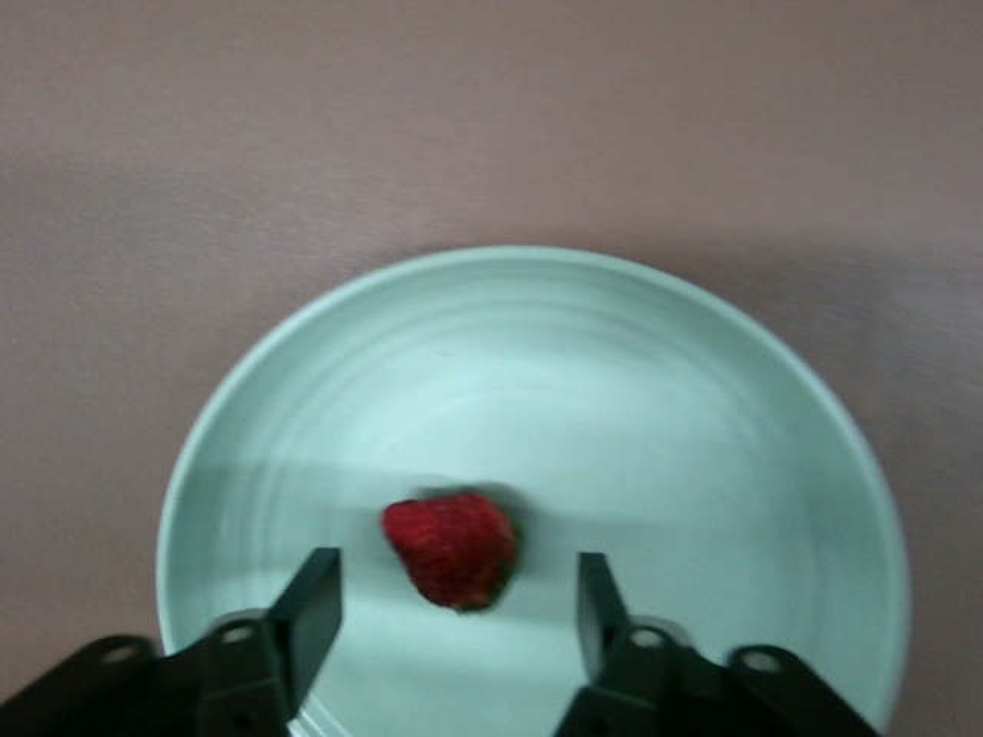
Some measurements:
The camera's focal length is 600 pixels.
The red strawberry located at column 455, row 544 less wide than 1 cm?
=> no
